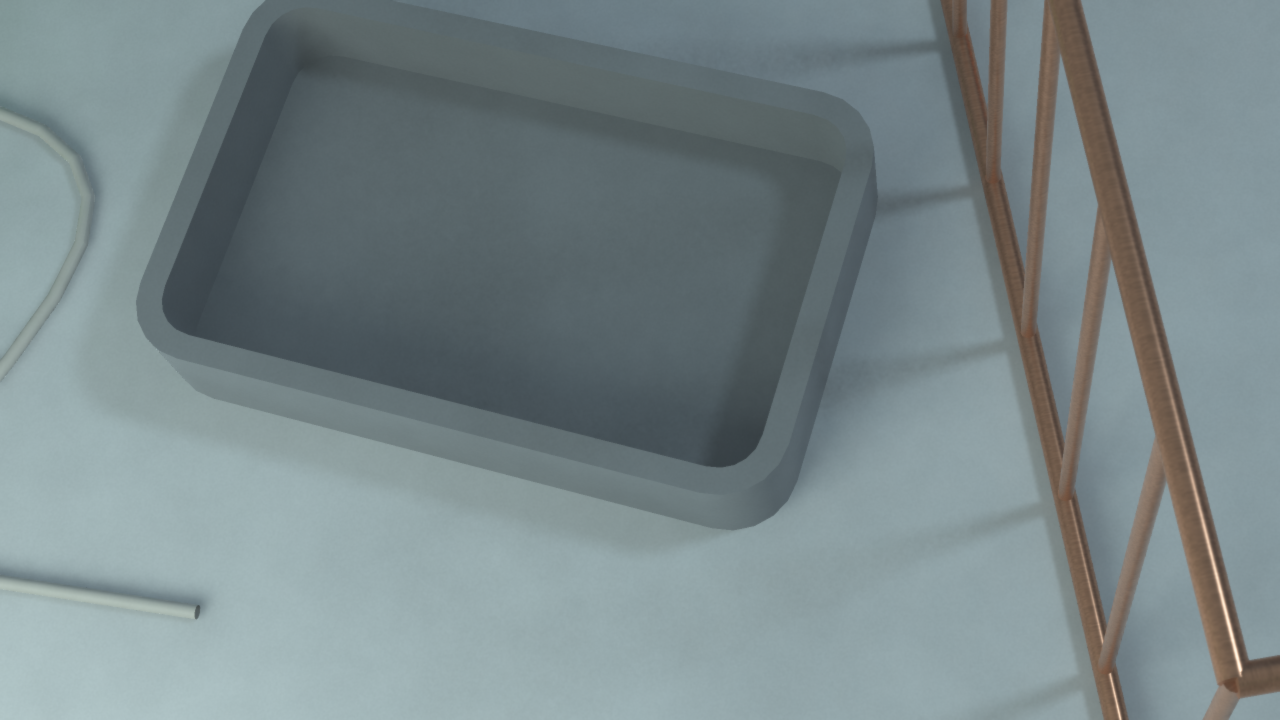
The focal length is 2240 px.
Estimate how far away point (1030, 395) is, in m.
0.583
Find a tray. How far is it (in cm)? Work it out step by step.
Position in the image: (518, 253)
Edges: (190, 160), (841, 329)
Span in pixels = sqrt((841 - 190)^2 + (329 - 160)^2) = 673 px
Physical span ≈ 18.3 cm
Distance = focal length * physical span / span in pixels = 2240 * 18.3 / 673 = 60.9 cm
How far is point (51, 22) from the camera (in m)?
0.669
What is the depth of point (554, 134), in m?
0.630
